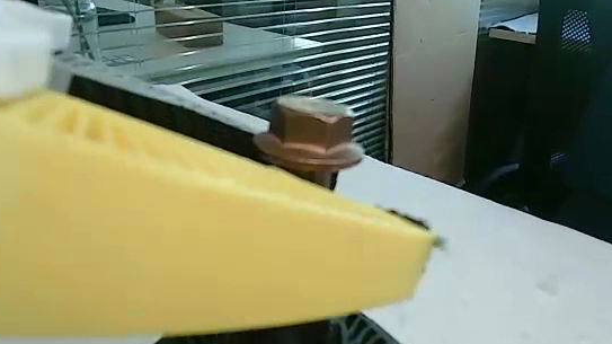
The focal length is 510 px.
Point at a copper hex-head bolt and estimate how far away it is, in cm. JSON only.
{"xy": [308, 140], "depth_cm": 10.2}
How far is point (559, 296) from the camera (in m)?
0.344
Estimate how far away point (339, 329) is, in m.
0.119
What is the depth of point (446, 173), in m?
1.996
